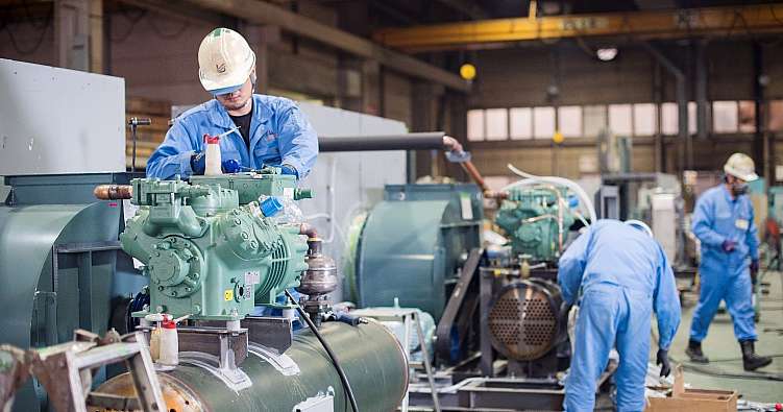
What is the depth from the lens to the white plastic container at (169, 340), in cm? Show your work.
Edges: (168, 320), (167, 366)
Physical size across the view ~ 12.7 cm
Size in the image = sqrt((168 - 167)**2 + (366 - 320)**2) = 46 px
Focal length ~ 960 px
Depth = focal length * physical size / size in the image = 960 * 12.7 / 46 = 265.0 cm
